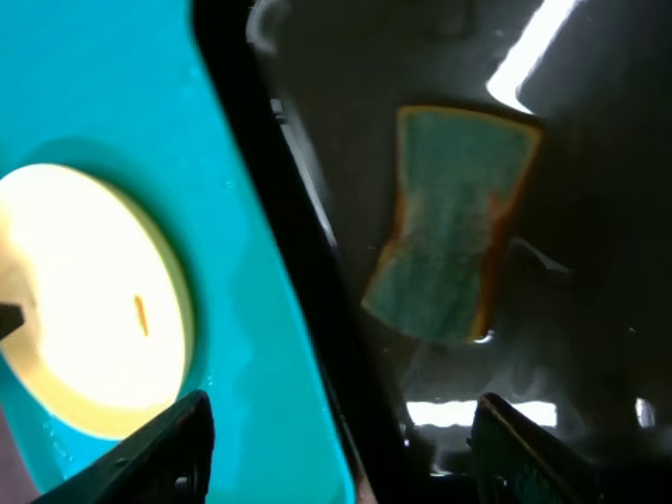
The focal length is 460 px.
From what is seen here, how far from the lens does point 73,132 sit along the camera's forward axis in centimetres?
28.5

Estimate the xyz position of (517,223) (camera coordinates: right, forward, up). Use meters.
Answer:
(0.078, 0.194, 0.012)

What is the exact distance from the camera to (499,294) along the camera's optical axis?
0.20 meters

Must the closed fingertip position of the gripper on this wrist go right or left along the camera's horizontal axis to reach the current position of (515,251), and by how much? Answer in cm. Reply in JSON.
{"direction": "right", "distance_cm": 7.8}

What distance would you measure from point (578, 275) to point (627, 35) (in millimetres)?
93

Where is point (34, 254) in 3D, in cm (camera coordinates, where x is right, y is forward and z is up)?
(-21.2, 31.9, -0.1)

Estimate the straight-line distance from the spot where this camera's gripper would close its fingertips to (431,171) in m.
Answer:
0.12

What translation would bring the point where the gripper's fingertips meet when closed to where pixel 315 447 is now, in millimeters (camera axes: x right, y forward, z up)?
(-13, 176, -82)

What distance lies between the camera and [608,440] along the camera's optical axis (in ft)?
0.66

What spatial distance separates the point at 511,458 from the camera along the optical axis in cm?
7.3

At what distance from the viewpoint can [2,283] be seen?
34.0 centimetres

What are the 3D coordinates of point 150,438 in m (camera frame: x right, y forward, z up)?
(-0.029, 0.071, -0.029)

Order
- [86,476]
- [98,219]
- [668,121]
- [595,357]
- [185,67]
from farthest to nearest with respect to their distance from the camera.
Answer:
[98,219] > [185,67] > [595,357] > [668,121] > [86,476]

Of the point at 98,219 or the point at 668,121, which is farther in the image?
the point at 98,219

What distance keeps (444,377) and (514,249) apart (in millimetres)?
73

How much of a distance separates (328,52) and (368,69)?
21mm

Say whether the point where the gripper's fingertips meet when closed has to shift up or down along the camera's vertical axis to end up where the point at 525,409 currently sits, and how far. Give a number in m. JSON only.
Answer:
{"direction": "down", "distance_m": 0.040}

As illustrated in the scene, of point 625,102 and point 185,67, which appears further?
point 185,67

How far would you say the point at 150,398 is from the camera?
30.8 cm

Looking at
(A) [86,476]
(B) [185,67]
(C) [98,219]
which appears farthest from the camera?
(C) [98,219]

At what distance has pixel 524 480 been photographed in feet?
0.23

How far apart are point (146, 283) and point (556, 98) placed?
0.24 meters

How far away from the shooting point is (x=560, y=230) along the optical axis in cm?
18.8

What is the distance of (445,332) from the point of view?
193mm

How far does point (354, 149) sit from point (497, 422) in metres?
0.16

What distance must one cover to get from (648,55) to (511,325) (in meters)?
0.12
